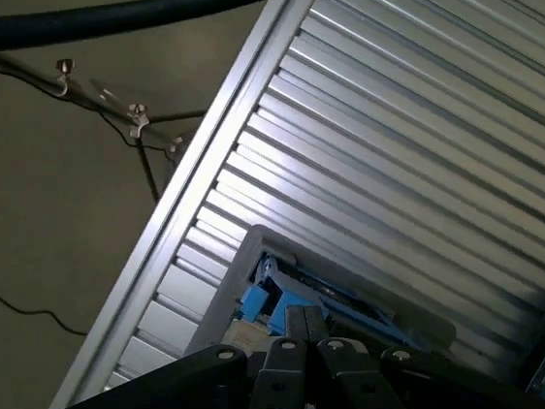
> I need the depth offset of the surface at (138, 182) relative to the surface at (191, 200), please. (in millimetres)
830 mm
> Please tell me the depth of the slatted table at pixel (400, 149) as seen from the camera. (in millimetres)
355 mm
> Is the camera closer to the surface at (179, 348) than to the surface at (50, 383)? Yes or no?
Yes
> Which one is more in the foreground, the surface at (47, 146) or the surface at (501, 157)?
The surface at (501, 157)
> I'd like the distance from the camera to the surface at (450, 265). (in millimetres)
358 mm
